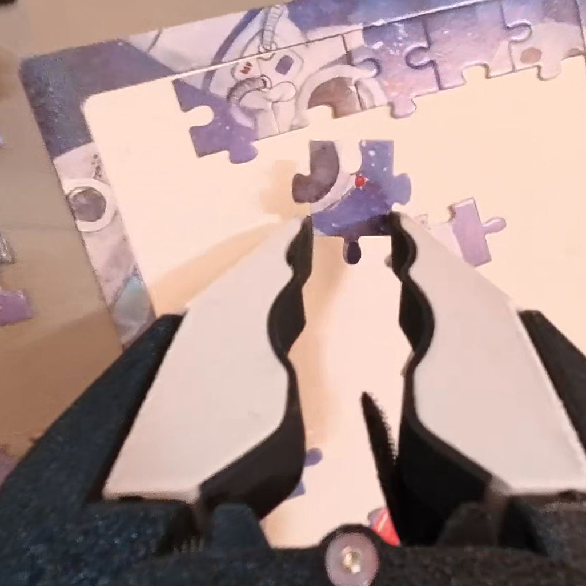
What's farther from the viewpoint: the spot at (300, 73) or the spot at (433, 302)?
The spot at (300, 73) is further away.
Is the spot at (91, 148) set back farther from the camera than the spot at (204, 516)? Write 1 for yes and 0 for no.
1
Distance of the spot at (16, 226) from the lens in inches?
Its depth is about 6.7 inches.
